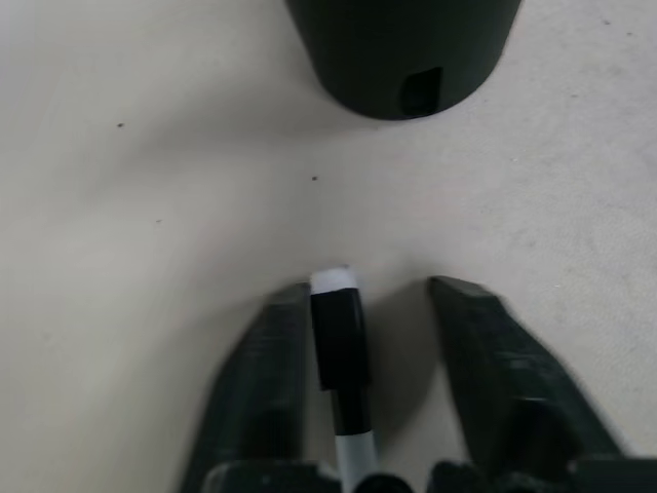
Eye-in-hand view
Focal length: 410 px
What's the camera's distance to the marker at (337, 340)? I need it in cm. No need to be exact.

11 centimetres

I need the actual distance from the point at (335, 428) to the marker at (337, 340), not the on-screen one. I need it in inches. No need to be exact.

1 inch

